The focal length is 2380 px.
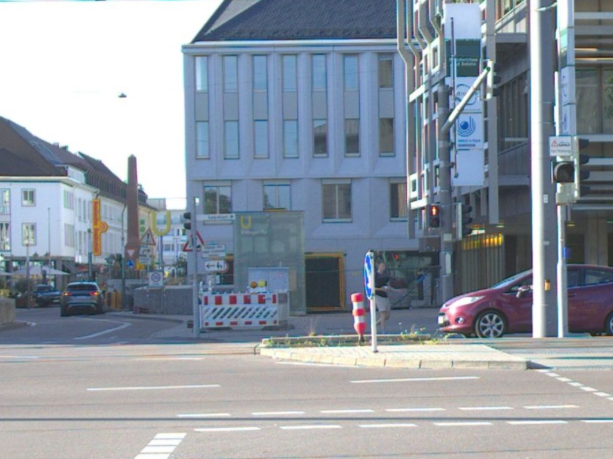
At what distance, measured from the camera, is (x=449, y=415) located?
22.0m

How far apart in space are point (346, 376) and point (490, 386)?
100 inches

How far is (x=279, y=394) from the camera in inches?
983

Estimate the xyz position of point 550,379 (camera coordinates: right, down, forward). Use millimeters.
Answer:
(2743, 1678, 26602)

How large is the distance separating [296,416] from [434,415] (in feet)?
4.21

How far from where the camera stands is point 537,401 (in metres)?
23.8

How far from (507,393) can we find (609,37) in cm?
4235

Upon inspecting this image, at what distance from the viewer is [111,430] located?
20498mm

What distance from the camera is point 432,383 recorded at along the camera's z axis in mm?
26350

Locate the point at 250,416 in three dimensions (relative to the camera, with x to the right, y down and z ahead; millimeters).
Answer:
(-523, 1734, 22164)

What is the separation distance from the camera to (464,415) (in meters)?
21.9

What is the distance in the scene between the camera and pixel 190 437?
19.7 meters

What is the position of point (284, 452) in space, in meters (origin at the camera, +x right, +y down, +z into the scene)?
(-0.17, 1.71, 18.38)

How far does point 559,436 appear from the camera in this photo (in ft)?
64.2

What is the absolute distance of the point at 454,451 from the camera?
1831 centimetres
